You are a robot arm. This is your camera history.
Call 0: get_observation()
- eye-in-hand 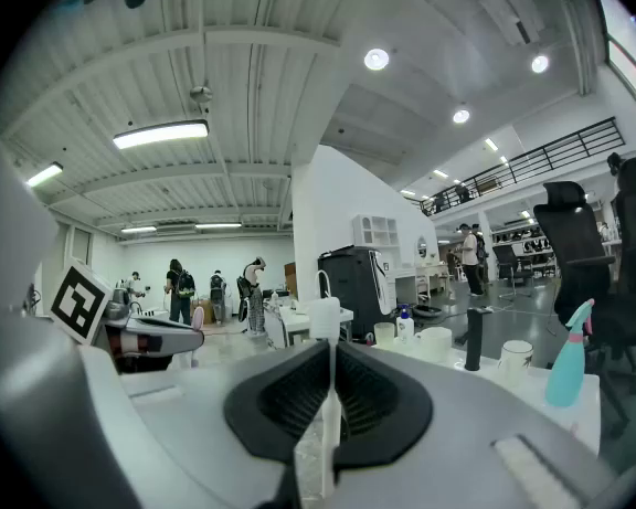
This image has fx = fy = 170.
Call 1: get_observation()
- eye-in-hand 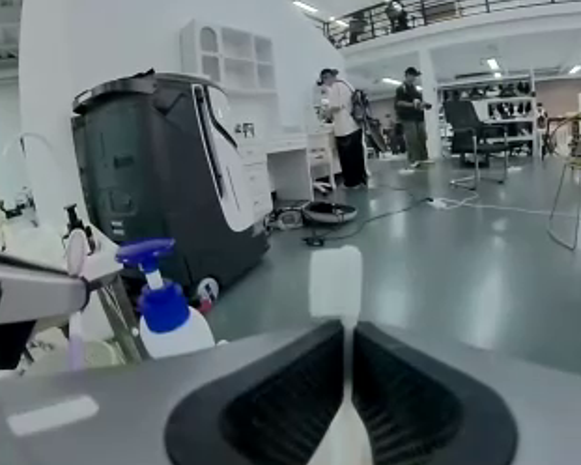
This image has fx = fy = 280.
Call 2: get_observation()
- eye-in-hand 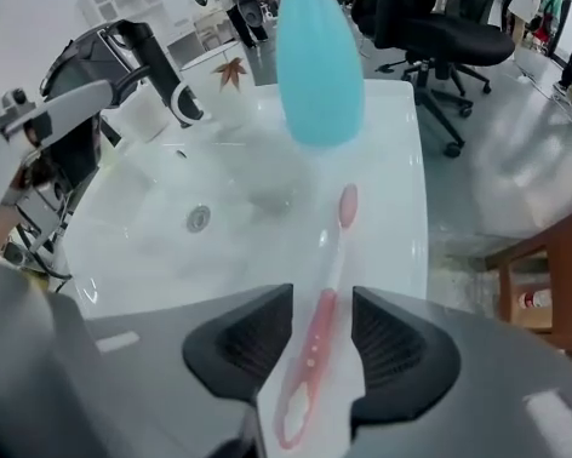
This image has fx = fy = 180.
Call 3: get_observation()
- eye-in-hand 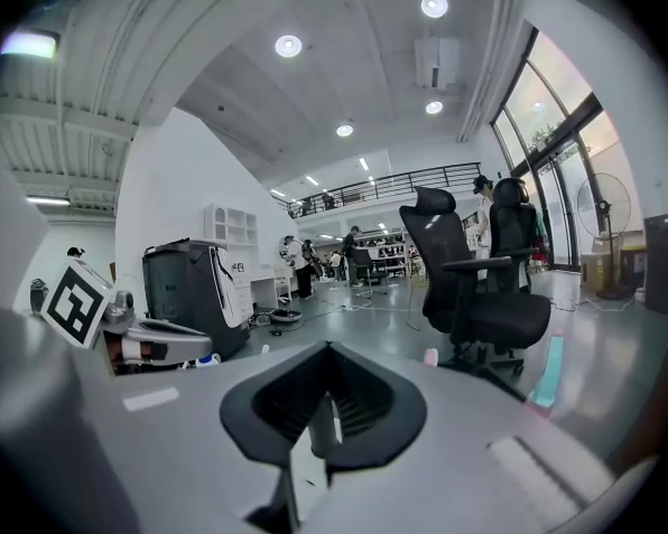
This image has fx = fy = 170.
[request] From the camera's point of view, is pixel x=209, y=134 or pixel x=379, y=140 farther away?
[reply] pixel x=379, y=140
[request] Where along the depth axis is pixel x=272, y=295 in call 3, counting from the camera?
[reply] ~2.97m
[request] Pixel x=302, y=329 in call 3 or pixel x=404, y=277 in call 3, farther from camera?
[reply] pixel x=404, y=277 in call 3
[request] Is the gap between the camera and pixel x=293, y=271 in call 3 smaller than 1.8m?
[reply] nope
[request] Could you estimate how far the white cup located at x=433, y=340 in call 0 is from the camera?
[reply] ~0.39m
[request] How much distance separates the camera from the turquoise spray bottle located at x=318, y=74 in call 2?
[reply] ~0.10m
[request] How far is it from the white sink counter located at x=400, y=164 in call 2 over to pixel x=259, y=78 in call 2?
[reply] ~1.75m
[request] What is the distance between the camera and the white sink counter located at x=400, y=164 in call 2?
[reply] ~0.13m
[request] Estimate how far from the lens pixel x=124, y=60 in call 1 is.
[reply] ~1.85m
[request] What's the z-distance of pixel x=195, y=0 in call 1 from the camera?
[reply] ~2.15m
